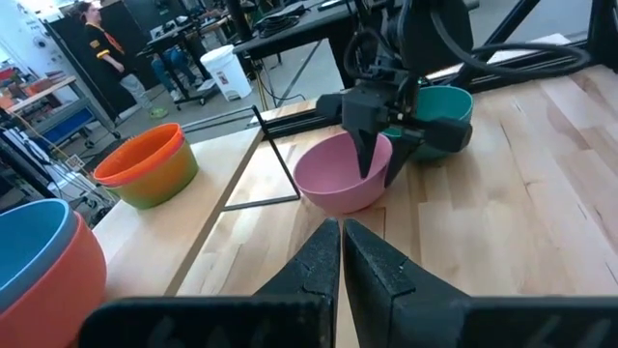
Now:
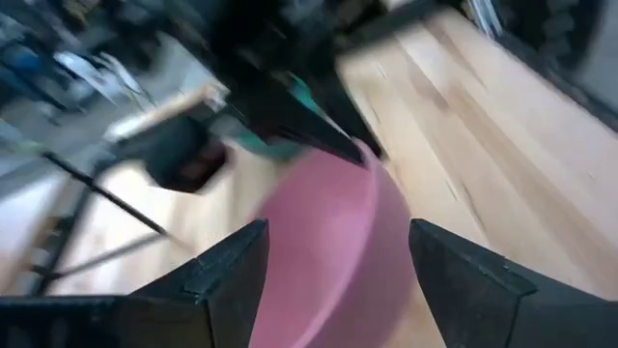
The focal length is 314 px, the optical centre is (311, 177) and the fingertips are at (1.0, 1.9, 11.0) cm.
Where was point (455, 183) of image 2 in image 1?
[587, 207]
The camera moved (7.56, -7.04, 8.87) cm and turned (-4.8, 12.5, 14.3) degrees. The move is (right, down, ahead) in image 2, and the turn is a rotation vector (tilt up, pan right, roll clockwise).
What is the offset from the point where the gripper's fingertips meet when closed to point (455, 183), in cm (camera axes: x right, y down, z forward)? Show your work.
Same point in image 1: (587, 207)
Lens distortion: small
With the camera's turn undone = (587, 207) rotated by (4.8, -12.5, -14.3) degrees = (481, 127)
Disparity in y = 127 - 183 = -56 px
Pixels from centre = 127 - 177 = -50 px
Depth = (focal length × move down - pixels from centre × move ahead) / disparity = (314 × (-7.04) - (-50) × 8.87) / (-56) = (-2210.56 - (-443.5)) / (-56) = -1767.06 / (-56) = 31.6 cm
Right of the camera = (x - centre x) × depth / focal length = (455 - 311) × 31.6 / 314 = 14.5 cm
Down from the camera = (y - centre y) × depth / focal length = (183 - 177) × 31.6 / 314 = 0.6 cm
Offset = (right, down, depth) - fingertips = (14.5, 0.6, 31.6) - (1.0, 1.9, 11.0) = (13.5, -1.3, 20.6) cm
Is that point where the fingertips would close? no
